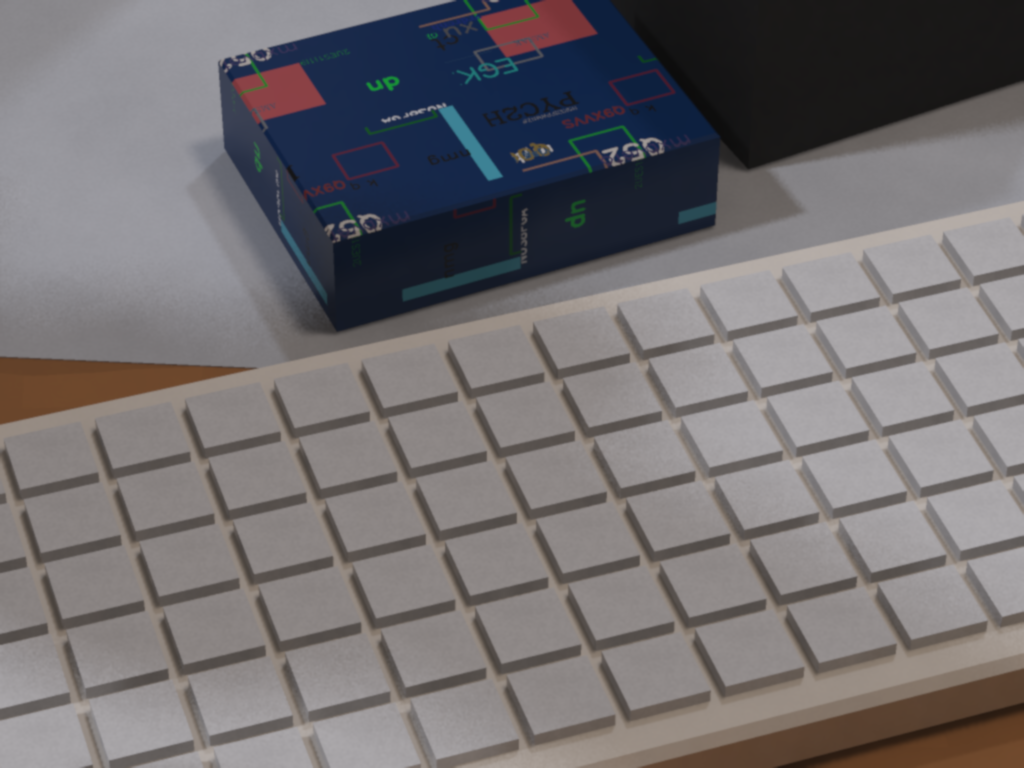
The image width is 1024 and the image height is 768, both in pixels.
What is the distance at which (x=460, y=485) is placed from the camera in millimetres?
648

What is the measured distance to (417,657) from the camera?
2.011 ft

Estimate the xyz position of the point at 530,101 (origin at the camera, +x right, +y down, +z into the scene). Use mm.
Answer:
(4, -64, 728)

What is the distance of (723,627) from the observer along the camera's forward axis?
0.619 metres

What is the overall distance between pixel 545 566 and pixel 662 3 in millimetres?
184

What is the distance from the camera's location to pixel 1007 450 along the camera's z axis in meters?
0.656

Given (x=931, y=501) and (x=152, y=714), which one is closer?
(x=152, y=714)

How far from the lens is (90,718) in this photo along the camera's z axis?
60.5cm

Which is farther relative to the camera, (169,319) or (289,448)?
(169,319)

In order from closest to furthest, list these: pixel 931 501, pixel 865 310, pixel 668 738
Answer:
1. pixel 668 738
2. pixel 931 501
3. pixel 865 310

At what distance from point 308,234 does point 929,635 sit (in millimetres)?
173

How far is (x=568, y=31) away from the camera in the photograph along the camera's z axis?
748 mm

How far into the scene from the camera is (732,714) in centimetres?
60.6

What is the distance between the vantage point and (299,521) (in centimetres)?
64.1

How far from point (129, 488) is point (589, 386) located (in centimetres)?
9.8

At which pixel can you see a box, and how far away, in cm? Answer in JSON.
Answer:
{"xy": [464, 150], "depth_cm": 71.4}

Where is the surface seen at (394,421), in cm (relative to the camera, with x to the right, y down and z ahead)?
(-2.4, 0.8, 66.3)

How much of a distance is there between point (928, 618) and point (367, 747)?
112mm
